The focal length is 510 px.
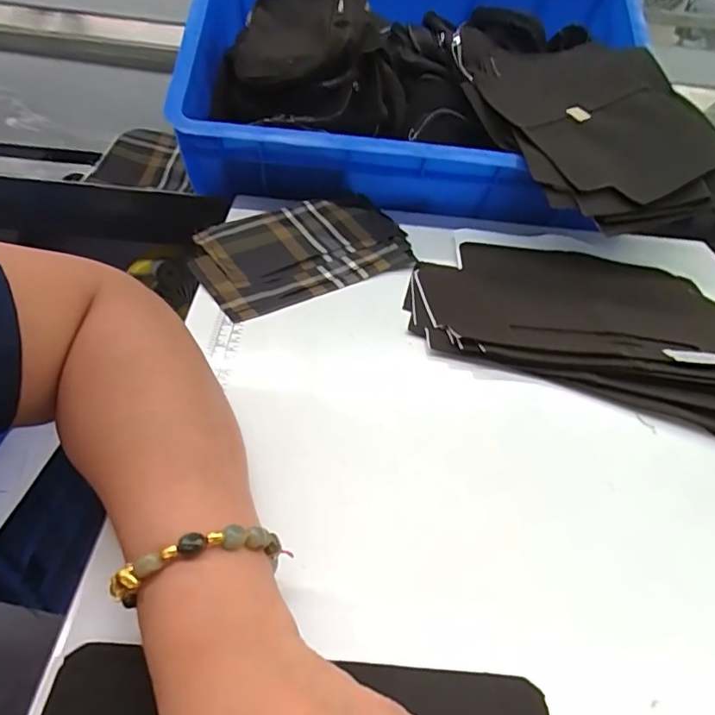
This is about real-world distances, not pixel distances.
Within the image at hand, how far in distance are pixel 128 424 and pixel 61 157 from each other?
25.14 inches

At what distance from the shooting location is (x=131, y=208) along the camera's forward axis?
1.966ft

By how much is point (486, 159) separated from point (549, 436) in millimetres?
297

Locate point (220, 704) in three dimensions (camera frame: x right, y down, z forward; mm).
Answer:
(-49, 123, 178)

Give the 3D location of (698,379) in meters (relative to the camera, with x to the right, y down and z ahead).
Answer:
(0.263, 0.017, 0.402)

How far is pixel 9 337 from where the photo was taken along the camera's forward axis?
241mm

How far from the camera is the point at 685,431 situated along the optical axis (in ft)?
1.24

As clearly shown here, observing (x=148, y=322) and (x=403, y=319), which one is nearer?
(x=148, y=322)

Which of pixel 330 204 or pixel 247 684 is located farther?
pixel 330 204

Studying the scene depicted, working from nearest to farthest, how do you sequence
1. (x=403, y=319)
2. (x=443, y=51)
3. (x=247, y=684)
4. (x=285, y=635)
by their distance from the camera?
(x=247, y=684) → (x=285, y=635) → (x=403, y=319) → (x=443, y=51)

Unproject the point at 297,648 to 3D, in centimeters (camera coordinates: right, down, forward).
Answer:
(-2.4, 11.8, 20.5)

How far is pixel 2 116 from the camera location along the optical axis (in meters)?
0.71

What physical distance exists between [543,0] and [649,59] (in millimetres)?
209

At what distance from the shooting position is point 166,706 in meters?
0.19

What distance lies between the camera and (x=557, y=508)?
366mm

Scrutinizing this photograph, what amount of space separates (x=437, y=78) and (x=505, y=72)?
82mm

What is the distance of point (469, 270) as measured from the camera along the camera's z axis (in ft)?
1.63

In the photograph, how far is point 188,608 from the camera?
197mm

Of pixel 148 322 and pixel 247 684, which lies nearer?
pixel 247 684

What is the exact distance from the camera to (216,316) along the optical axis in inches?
16.33

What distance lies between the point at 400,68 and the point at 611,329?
1.392 ft

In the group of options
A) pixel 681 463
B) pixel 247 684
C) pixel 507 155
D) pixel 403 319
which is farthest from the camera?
pixel 507 155

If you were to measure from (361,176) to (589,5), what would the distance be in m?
0.43
